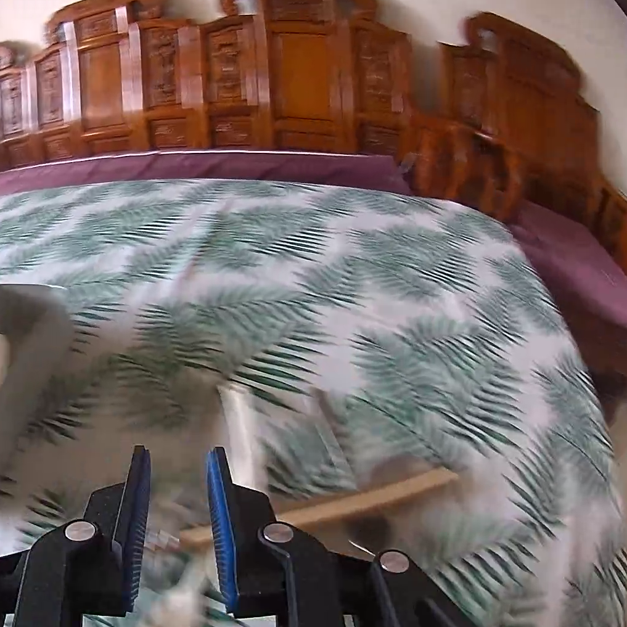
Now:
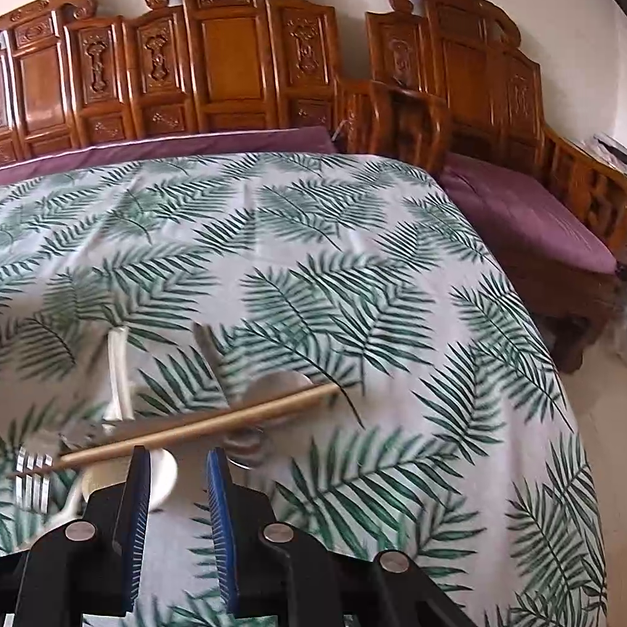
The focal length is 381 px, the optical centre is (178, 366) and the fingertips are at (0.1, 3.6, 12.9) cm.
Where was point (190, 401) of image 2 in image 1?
[312, 476]
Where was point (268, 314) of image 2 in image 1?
[379, 382]
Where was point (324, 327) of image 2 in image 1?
[432, 403]
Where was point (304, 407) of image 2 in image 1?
[424, 492]
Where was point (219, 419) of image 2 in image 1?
[348, 502]
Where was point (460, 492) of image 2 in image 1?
[532, 572]
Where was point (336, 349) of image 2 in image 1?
[446, 429]
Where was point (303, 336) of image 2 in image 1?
[413, 412]
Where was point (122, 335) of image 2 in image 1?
[241, 393]
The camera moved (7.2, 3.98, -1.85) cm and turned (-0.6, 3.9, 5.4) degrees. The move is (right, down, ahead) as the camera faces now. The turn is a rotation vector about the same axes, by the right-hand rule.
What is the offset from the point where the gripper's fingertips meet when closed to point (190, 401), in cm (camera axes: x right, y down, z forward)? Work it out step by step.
Match in image 1: (312, 476)
Lens distortion: too large to triangulate
Depth ≈ 26.2 cm
Right of the camera = (x - centre x) × depth / focal length = (190 - 178) × 26.2 / 381 = 0.8 cm
Down from the camera = (y - centre y) × depth / focal length = (401 - 366) × 26.2 / 381 = 2.4 cm
Offset = (right, down, depth) - fingertips = (0.8, 2.4, 26.2) - (0.1, 3.6, 12.9) = (0.7, -1.2, 13.3) cm
If I closed now, would that point be between the fingertips? no
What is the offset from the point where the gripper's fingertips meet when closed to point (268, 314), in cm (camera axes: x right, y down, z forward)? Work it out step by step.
Match in image 1: (379, 382)
Lens distortion: too large to triangulate
Depth ≈ 30.6 cm
Right of the camera ≈ 7.4 cm
Down from the camera ≈ -4.3 cm
Offset = (right, down, depth) - fingertips = (7.4, -4.3, 30.6) - (0.1, 3.6, 12.9) = (7.3, -7.9, 17.7) cm
If I closed now, would that point be between the fingertips? no
